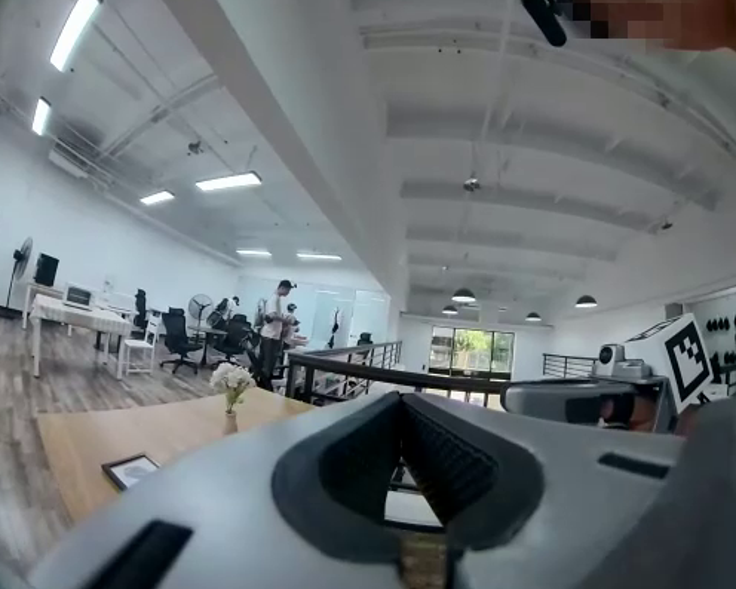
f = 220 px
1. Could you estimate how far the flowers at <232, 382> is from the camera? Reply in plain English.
Measured from the camera, the flowers at <232, 382> is 0.7 metres away.
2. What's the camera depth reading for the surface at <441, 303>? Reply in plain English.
From the viewpoint of this photo, the surface at <441, 303> is 5.7 metres away.
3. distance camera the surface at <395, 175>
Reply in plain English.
The depth of the surface at <395, 175> is 3.2 metres.
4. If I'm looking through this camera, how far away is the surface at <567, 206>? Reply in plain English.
The z-distance from the camera to the surface at <567, 206> is 2.8 metres.
